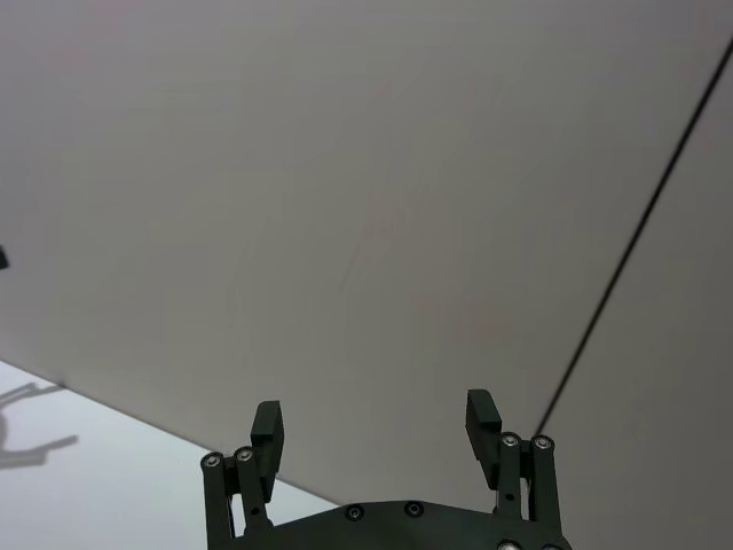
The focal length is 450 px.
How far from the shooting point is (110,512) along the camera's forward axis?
43.6 centimetres

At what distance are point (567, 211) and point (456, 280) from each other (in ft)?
0.303

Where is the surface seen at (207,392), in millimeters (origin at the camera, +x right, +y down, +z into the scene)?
(-170, 128, 491)

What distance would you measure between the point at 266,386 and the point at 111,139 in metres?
0.273

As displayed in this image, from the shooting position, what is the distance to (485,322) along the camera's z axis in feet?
1.158

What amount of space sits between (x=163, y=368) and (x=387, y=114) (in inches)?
14.62

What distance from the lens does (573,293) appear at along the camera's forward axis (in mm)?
322

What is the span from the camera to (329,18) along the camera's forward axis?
303 millimetres

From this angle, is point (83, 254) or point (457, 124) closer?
point (457, 124)

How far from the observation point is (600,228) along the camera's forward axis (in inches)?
11.78

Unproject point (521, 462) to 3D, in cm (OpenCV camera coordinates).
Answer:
(4.8, 5.6, 13.5)

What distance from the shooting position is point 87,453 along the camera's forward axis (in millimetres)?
484

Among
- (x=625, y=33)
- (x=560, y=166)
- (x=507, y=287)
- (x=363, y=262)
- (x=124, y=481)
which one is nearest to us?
(x=625, y=33)

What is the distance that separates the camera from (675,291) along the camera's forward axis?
29.9 centimetres

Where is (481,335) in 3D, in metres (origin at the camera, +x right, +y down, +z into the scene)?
(0.094, 0.048, 0.359)

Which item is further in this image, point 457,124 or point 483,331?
point 483,331

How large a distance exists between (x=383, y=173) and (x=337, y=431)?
262mm

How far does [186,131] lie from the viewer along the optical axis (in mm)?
372

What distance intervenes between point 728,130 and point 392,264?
22.6cm

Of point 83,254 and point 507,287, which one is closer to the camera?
point 507,287

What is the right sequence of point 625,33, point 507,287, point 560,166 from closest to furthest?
point 625,33, point 560,166, point 507,287

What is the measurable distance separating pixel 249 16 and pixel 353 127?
0.352ft

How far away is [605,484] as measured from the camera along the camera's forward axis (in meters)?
0.374
